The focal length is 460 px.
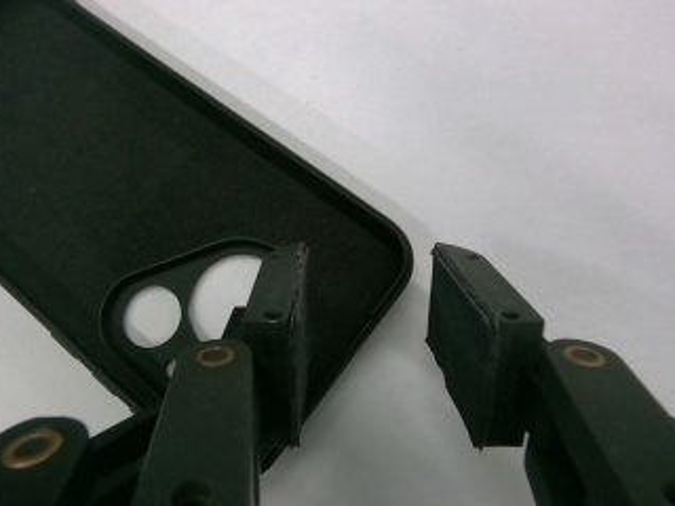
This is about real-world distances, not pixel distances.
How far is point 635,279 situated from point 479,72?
0.076 metres

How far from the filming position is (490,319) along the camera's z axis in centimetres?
7.3

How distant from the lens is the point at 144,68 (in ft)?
0.477

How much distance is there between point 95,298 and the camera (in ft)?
0.429

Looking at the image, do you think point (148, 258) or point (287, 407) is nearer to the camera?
point (287, 407)

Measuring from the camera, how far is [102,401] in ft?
0.413

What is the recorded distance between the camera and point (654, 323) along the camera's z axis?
0.410 ft

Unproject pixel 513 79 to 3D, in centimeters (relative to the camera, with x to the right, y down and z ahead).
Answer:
(5.5, -5.4, 14.3)

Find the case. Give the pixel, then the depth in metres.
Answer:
(93, 180), 0.139 metres

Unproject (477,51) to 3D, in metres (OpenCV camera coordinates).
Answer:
(0.044, -0.064, 0.145)

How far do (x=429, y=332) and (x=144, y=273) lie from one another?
3.27 inches

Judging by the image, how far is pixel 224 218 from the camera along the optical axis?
13.5 cm

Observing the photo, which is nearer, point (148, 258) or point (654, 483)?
point (654, 483)

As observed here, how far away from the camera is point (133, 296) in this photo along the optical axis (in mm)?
132

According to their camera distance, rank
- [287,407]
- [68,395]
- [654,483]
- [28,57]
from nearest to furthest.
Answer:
[654,483] < [287,407] < [68,395] < [28,57]

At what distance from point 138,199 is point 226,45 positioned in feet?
0.191

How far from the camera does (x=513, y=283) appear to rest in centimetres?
12.9
